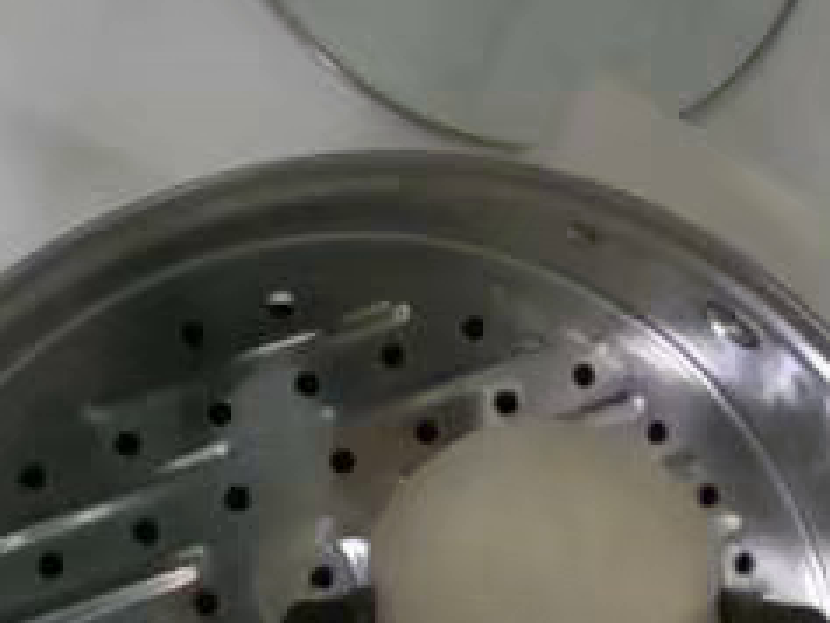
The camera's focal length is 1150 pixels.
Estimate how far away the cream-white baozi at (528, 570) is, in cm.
22.7
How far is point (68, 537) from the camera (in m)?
0.292
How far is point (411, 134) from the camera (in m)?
0.473
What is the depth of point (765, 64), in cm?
51.2
